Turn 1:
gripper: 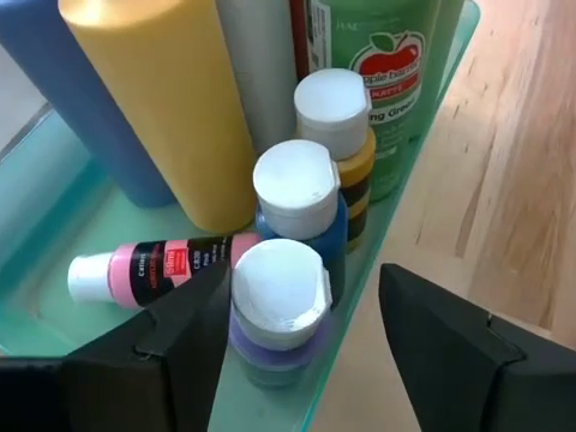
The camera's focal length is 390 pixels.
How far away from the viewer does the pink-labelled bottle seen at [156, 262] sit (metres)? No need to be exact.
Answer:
0.18 m
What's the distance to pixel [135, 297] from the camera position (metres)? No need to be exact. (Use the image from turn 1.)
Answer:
0.18 m
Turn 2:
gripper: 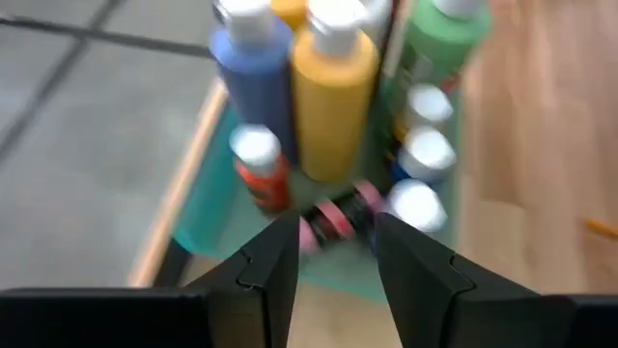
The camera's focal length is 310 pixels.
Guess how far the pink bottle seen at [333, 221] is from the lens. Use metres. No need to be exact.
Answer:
0.24 m
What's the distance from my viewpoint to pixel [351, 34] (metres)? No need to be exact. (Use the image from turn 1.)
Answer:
0.13 m
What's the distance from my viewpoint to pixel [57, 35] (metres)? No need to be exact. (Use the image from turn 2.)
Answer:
1.64 m
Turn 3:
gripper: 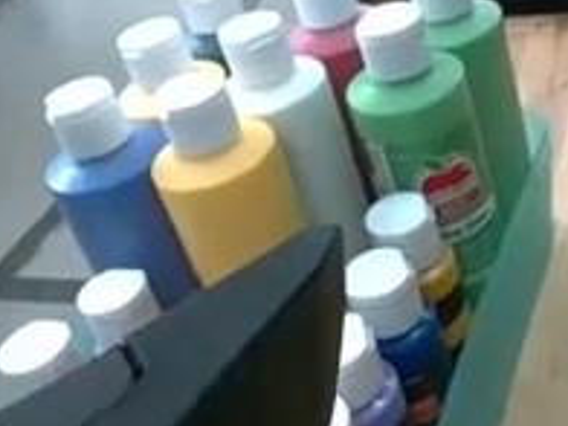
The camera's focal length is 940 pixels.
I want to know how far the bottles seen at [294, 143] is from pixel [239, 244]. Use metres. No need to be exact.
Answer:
0.05 m
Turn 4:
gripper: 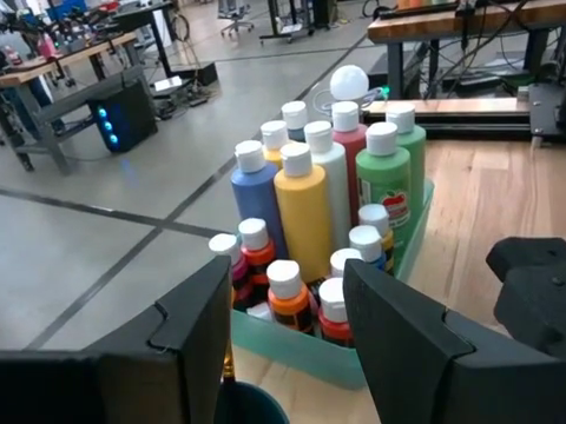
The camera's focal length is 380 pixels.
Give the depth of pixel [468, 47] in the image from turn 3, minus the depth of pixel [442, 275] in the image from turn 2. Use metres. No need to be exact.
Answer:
0.32 m
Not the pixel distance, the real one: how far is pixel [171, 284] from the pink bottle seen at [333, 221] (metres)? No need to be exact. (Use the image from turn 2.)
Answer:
0.14 m
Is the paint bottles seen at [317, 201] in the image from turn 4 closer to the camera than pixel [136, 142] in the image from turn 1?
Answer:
no
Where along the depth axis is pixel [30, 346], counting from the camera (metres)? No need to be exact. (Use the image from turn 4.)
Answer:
1.57 m
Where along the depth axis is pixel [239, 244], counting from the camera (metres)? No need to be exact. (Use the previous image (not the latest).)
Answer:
0.37 m
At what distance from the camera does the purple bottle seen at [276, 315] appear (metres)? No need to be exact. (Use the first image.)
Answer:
0.10 m
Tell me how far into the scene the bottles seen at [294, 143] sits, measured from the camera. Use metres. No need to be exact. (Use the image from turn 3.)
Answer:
0.40 m
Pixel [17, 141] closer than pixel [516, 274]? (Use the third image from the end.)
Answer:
no
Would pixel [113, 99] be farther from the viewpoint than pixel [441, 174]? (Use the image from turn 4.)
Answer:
yes
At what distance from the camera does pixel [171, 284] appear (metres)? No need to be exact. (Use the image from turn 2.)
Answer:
0.25 m
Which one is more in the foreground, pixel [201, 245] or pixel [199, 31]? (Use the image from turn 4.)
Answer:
pixel [201, 245]
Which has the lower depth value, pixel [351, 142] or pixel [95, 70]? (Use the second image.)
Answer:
pixel [351, 142]
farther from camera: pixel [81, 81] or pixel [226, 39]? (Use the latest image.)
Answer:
pixel [226, 39]
